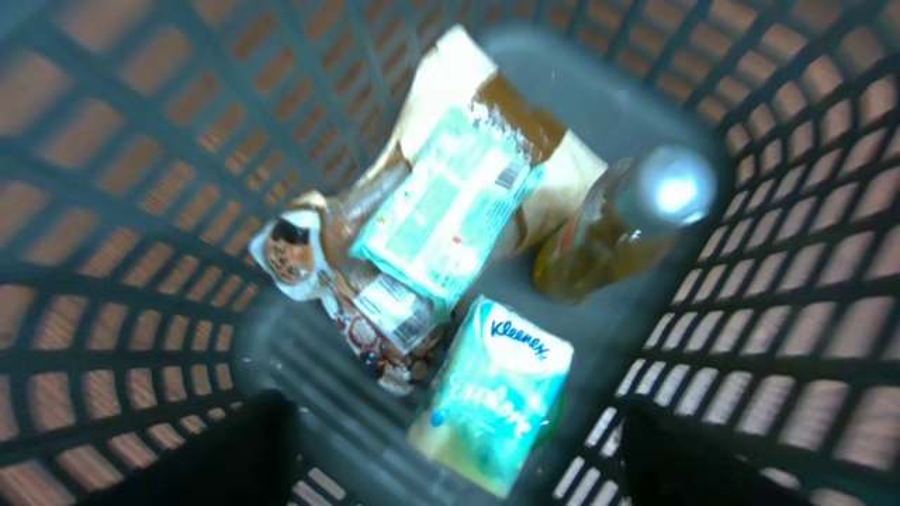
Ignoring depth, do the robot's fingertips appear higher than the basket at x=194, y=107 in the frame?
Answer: no
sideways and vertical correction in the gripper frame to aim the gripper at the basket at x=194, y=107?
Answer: 0.105 m to the left, then 0.044 m up
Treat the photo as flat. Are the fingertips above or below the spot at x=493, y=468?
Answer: above
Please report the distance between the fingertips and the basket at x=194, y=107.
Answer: 0.168 m
